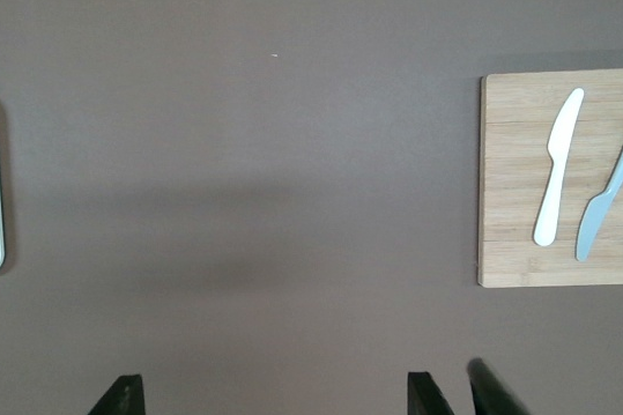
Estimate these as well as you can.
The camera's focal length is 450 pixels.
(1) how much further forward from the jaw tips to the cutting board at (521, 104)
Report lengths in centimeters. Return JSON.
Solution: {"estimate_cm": 34.1}
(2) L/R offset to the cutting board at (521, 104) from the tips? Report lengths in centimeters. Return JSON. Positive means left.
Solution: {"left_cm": -25.3}
